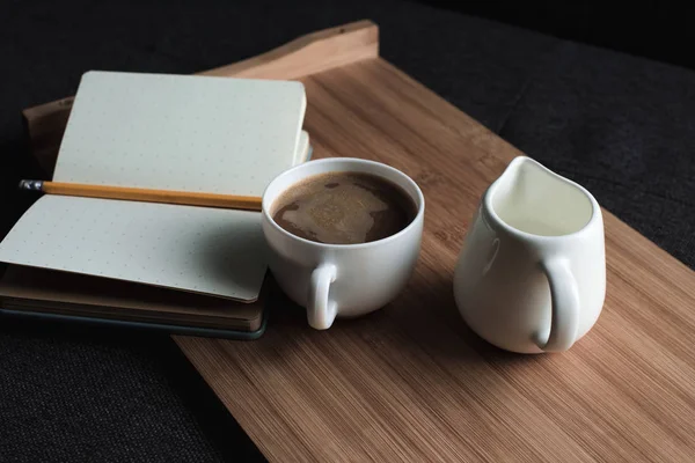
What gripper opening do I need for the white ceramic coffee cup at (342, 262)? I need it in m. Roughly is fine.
around 0.09 m
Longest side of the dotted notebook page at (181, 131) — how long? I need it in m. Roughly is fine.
around 0.15 m
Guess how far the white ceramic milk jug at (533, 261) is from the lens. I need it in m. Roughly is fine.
around 0.63 m
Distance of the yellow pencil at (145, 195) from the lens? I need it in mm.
around 749 mm
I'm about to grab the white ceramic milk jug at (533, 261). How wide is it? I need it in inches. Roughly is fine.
around 3 in
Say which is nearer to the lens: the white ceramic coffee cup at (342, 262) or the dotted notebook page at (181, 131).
the white ceramic coffee cup
